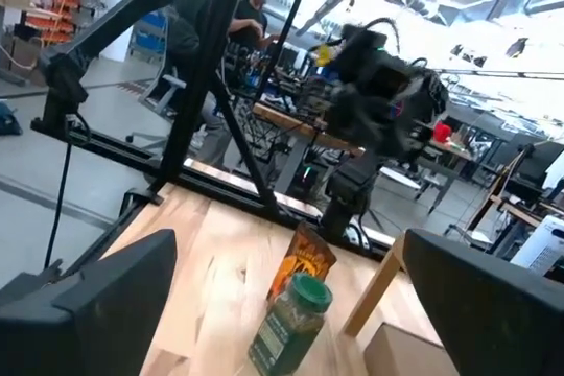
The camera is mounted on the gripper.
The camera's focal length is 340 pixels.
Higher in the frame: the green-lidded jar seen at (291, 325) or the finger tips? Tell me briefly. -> In the frame, the finger tips appear higher than the green-lidded jar seen at (291, 325).
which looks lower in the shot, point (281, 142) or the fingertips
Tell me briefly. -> In the shot, the fingertips appear lower than point (281, 142).
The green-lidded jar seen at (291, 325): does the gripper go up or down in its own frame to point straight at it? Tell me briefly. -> Move down.
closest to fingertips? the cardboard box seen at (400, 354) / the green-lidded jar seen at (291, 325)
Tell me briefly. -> The green-lidded jar, it's closer.
